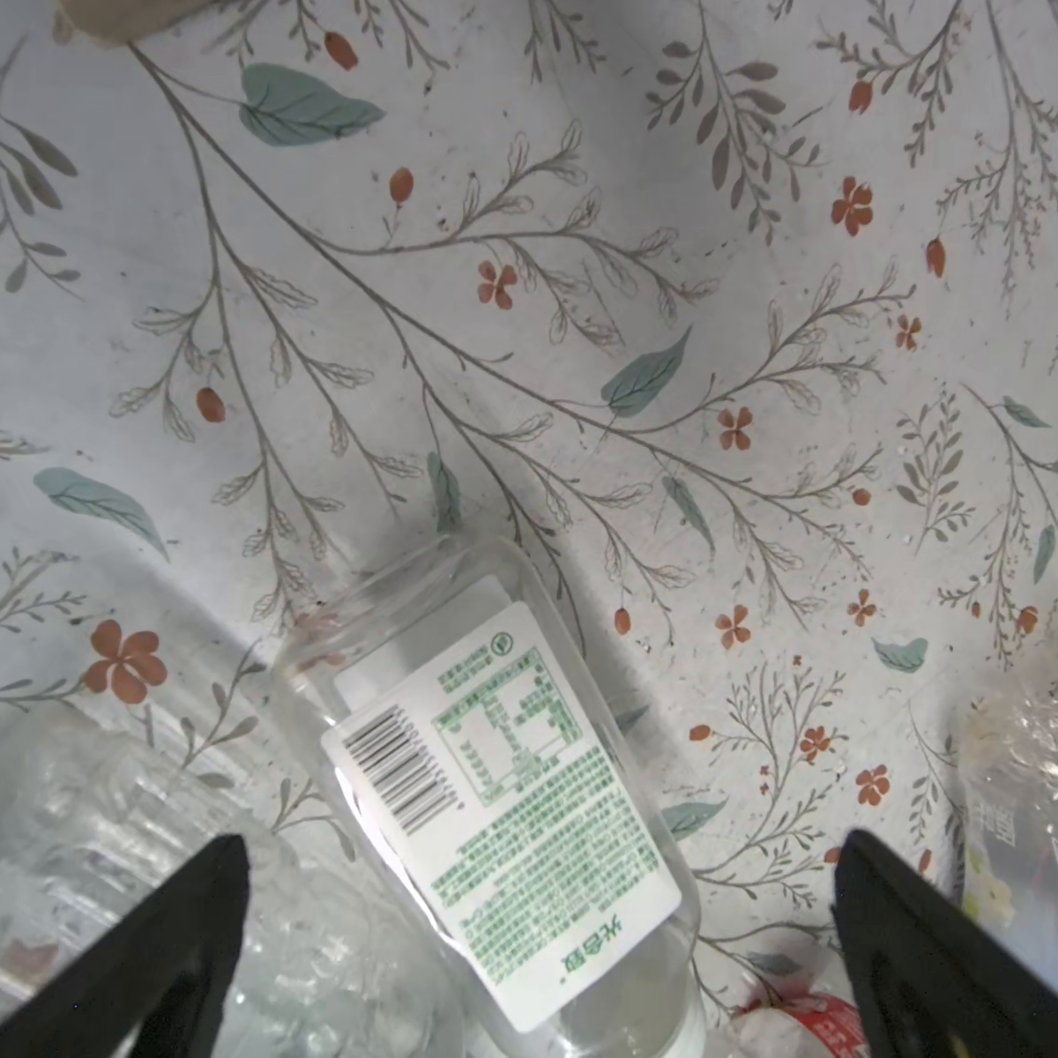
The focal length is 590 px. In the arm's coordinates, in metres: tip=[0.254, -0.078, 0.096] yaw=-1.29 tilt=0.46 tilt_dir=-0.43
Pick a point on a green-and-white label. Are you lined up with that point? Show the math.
Green-and-white label: at (476, 773)
Spot straight below the gripper: (471, 742)
Offset right in the picture ≈ 0.001 m
Offset up in the picture ≈ -0.008 m
Picture right, in the arm's axes = (cos(yaw), sin(yaw)) = (cos(-1.29), sin(-1.29)) = (0.277, -0.961)
Picture up, in the arm's axes = (-sin(yaw), cos(yaw)) = (0.961, 0.277)
Move = offset right × picture right + offset up × picture up = 0.001 × (0.277, -0.961) + (-0.008) × (0.961, 0.277) = (-0.007, -0.003) m
Target = tip + move = (0.254, -0.078) + (-0.007, -0.003) = (0.247, -0.081) m
Length of the move = √((-0.007)² + (-0.003)²) = 0.008 m
Lined up (within 0.02 m)? 0.008 < 0.02, so yes
